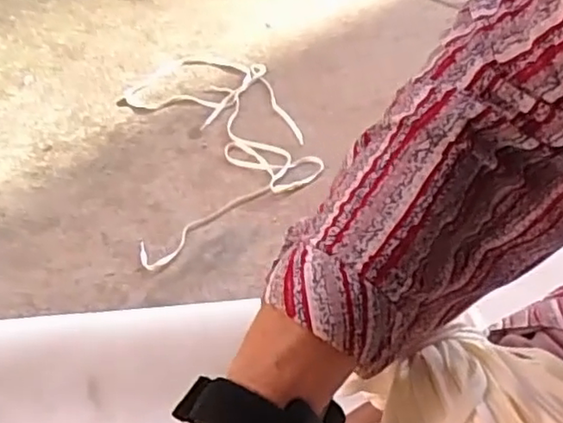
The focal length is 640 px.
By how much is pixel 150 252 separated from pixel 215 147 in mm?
272

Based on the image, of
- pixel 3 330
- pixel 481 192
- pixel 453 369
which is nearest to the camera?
pixel 481 192

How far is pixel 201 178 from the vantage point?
3.572ft

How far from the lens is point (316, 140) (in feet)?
3.831

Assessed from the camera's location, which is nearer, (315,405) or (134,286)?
(315,405)

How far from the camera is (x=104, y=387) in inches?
29.57

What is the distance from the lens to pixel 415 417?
31.6 cm

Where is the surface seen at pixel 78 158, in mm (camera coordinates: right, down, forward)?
(-376, -98, 1176)

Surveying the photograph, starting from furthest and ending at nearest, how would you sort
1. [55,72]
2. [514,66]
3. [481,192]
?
[55,72], [481,192], [514,66]

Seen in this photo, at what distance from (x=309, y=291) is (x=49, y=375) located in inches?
23.85

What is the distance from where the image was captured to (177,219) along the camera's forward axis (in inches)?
40.39

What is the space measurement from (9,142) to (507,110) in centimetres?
115.2

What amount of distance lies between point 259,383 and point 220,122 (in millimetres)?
1025

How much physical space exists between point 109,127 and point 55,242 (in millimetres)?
332

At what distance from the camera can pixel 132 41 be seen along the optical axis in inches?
60.65

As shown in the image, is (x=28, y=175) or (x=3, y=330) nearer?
(x=3, y=330)

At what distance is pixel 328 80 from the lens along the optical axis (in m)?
1.325

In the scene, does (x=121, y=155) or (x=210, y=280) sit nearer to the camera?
(x=210, y=280)

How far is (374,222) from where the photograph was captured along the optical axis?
264mm

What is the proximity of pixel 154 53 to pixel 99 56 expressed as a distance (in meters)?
0.130

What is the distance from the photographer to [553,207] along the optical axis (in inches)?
12.05

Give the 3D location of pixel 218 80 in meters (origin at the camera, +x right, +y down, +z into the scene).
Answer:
(-0.133, -0.275, 1.349)

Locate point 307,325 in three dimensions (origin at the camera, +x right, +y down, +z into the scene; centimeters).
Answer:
(1.0, 4.5, 25.5)
